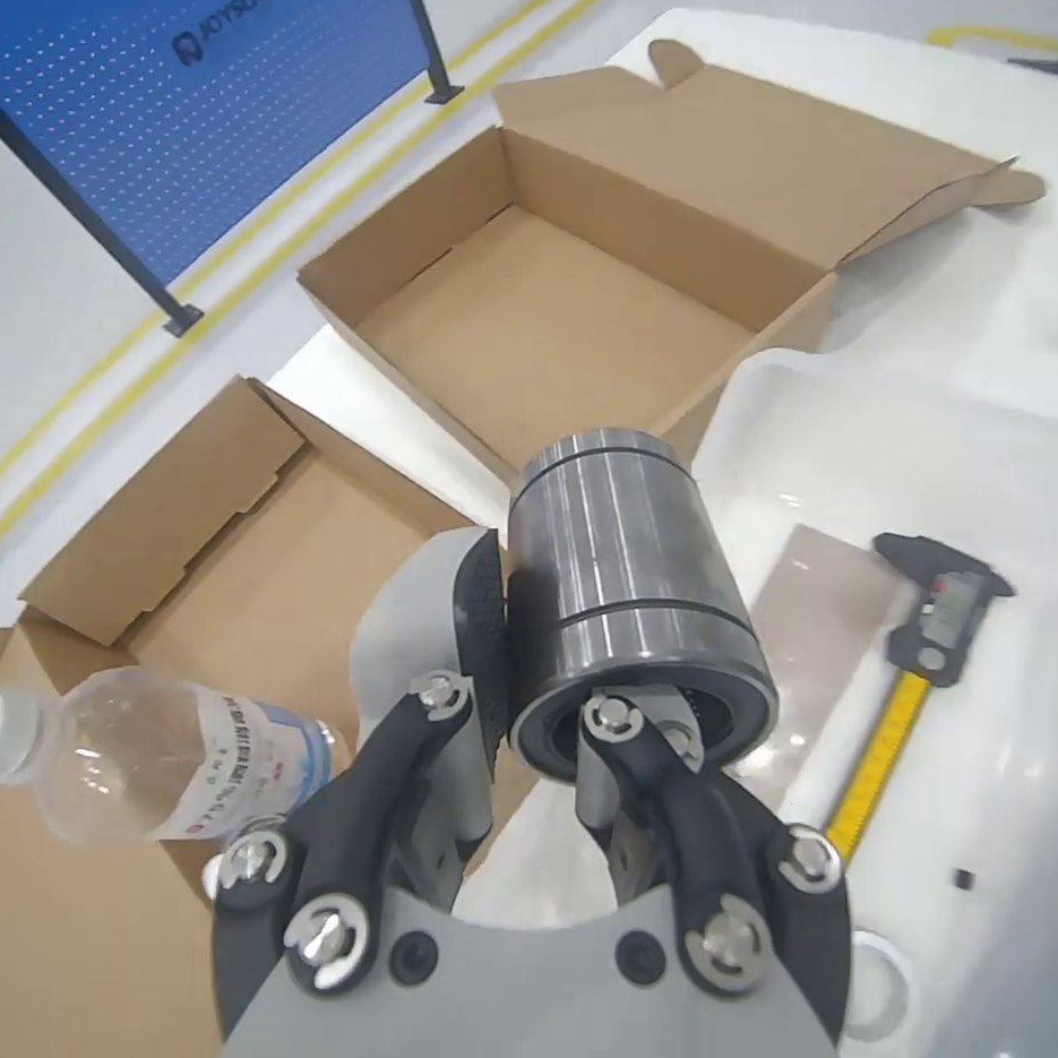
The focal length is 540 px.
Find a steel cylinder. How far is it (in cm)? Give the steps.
Position in the image: (621, 555)
Opposite edges: (506, 613), (738, 590)
Apparent span = √((738 - 506)² + (613 - 590)²) = 233 px
True span ≈ 4.8 cm
Distance from the camera = focal length × true span / apparent span = 540 × 4.8 / 233 = 11.1 cm
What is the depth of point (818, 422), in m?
0.28
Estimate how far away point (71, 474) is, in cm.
171.6
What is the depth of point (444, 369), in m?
0.42
